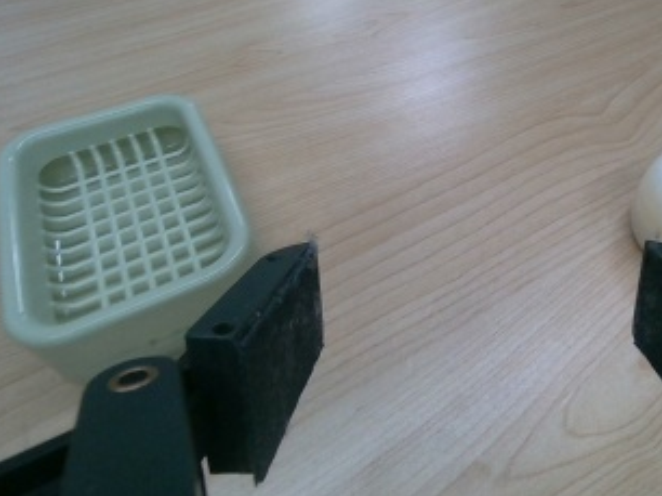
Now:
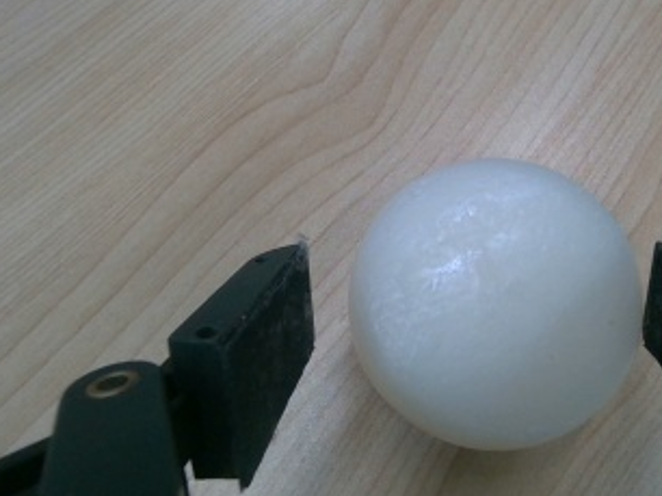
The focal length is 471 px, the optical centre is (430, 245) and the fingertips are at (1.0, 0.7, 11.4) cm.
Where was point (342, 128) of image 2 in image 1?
[610, 137]
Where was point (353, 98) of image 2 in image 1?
[616, 126]
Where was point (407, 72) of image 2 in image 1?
[648, 122]
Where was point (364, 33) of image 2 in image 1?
[623, 100]
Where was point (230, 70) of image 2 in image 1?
[546, 98]
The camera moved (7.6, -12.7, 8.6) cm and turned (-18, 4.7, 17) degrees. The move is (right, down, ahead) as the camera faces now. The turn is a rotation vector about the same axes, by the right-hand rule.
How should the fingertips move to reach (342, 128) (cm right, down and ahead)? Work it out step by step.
Same point in image 1: (610, 137)
Lens distortion: small
Corrected for the turn = (610, 137) rotated by (18, -4.7, -17) degrees = (523, -81)
Disparity in y = -81 - 128 = -209 px
Pixels from centre = -81 - 245 = -326 px
Depth = (focal length * move down - pixels from centre * move ahead) / disparity = (471 * (-12.7) - (-326) * 8.6) / (-209) = (-5981.7 - (-2803.6)) / (-209) = -3178.1 / (-209) = 15.2 cm
Right of the camera = (x - centre x) * depth / focal length = (342 - 430) * 15.2 / 471 = -2.8 cm
Down from the camera = (y - centre y) * depth / focal length = (128 - 245) * 15.2 / 471 = -3.8 cm
From the fingertips = (right, down, depth) - fingertips = (-2.8, -3.8, 15.2) - (1.0, 0.7, 11.4) = (-3.8, -4.5, 3.8) cm
If I closed now, would that point be between the fingertips? no
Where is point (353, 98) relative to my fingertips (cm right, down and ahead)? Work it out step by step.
Same point in image 1: (616, 126)
Lens distortion: small
Corrected for the turn = (616, 126) rotated by (18, -4.7, -17) degrees = (527, -97)
Disparity in y = -97 - 98 = -195 px
Pixels from centre = -97 - 245 = -342 px
Depth = (focal length * move down - pixels from centre * move ahead) / disparity = (471 * (-12.7) - (-342) * 8.6) / (-195) = (-5981.7 - (-2941.2)) / (-195) = -3040.5 / (-195) = 15.6 cm
Right of the camera = (x - centre x) * depth / focal length = (353 - 430) * 15.6 / 471 = -2.6 cm
Down from the camera = (y - centre y) * depth / focal length = (98 - 245) * 15.6 / 471 = -4.9 cm
From the fingertips = (right, down, depth) - fingertips = (-2.6, -4.9, 15.6) - (1.0, 0.7, 11.4) = (-3.6, -5.6, 4.2) cm
If I closed now, would that point be between the fingertips? no
